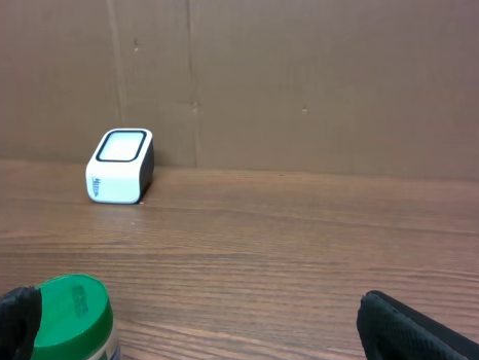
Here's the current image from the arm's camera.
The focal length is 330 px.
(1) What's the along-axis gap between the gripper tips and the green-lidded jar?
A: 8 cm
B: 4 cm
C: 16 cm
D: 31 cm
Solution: A
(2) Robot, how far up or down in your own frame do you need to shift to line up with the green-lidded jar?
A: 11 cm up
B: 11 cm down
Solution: B
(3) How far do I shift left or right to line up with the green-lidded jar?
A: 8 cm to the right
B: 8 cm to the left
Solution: B
